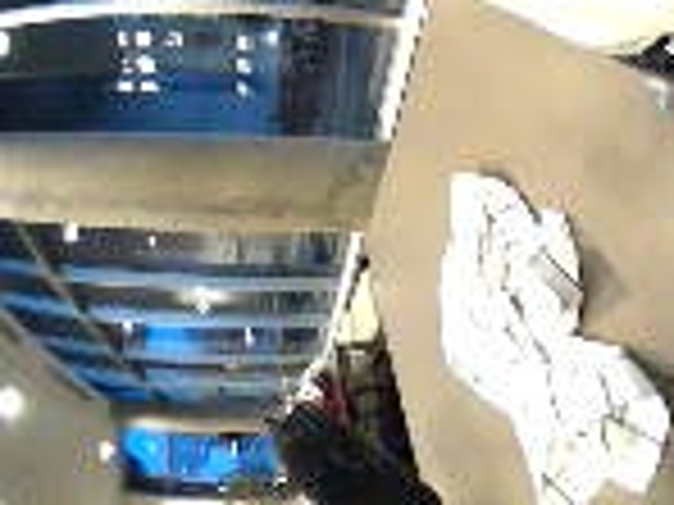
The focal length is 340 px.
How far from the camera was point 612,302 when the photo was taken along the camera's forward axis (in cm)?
28.1

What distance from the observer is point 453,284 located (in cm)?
44.8

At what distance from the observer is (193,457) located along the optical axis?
6.152 m

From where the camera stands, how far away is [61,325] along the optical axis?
14.406 feet

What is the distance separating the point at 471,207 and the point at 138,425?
708.8 centimetres

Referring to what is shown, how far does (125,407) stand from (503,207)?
7209mm

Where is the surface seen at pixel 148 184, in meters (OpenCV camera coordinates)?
(-1.016, -0.326, 1.697)

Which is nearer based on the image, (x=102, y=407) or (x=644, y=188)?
(x=644, y=188)

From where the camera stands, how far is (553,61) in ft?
1.042

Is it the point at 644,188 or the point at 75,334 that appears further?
the point at 75,334

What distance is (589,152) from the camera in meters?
0.293

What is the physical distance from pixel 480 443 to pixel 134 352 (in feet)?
18.133

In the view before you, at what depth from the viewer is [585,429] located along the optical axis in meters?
0.279

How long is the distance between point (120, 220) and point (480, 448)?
79.47 inches

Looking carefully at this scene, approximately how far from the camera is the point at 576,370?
30.7 centimetres

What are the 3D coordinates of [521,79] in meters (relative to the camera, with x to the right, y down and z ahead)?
(0.247, -0.222, 0.380)

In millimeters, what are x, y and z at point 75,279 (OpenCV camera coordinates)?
(-2856, 432, 3311)

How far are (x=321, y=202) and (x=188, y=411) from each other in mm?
5640

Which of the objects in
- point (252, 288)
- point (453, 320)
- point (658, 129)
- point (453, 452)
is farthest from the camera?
point (252, 288)

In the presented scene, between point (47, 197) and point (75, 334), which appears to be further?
point (75, 334)

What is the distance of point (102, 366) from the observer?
16.503 feet

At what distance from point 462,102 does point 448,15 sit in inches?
7.69

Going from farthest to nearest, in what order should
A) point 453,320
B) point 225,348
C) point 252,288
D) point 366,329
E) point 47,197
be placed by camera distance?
point 225,348
point 252,288
point 366,329
point 47,197
point 453,320
